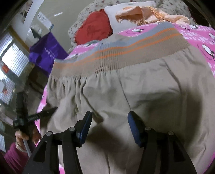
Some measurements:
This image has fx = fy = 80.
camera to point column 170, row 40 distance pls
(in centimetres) Around 7.4 centimetres.
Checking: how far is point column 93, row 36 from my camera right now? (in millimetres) Around 545 millimetres.
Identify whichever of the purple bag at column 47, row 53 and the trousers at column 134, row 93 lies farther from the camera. The purple bag.
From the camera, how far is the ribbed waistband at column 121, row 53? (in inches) Around 4.6 inches.
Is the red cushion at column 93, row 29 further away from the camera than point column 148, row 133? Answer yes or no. Yes.
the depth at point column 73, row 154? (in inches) Around 1.6 inches.
